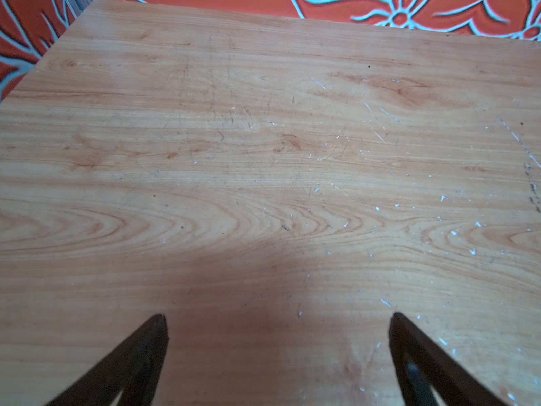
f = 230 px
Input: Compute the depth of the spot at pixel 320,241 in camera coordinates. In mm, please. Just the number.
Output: 175
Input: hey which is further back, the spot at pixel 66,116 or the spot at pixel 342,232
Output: spot at pixel 66,116
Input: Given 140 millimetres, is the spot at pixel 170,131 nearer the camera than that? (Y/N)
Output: N
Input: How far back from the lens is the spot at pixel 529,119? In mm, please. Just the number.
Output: 259
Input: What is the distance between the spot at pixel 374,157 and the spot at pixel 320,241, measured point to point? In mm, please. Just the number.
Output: 103
